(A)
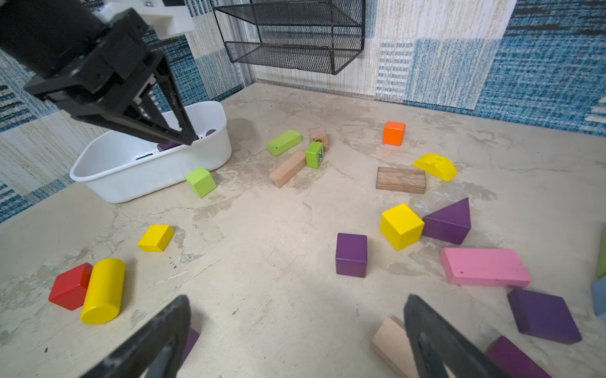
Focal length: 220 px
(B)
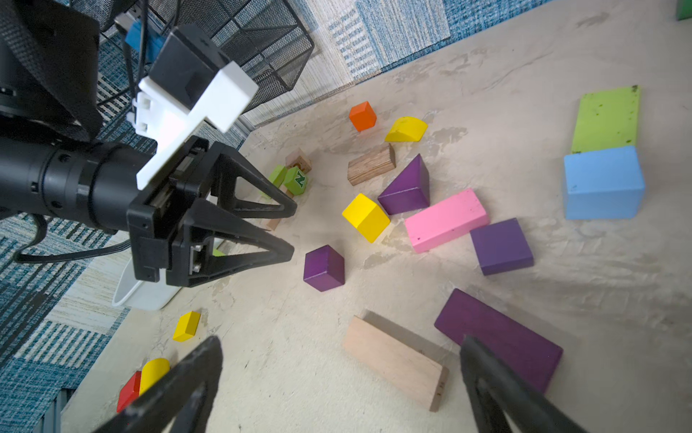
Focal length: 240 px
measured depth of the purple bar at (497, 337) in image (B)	14.1 centimetres
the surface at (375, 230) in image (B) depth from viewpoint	24.3 centimetres
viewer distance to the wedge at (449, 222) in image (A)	22.3 centimetres
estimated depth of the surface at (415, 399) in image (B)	14.9 centimetres
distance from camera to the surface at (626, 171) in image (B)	13.4 centimetres
